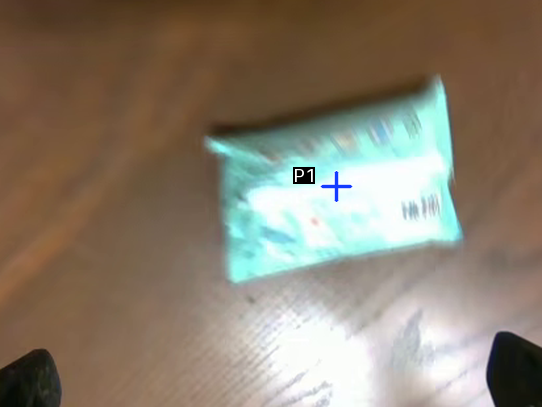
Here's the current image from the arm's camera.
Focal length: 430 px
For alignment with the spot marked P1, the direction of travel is right.
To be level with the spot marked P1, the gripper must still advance 14.1 centimetres.
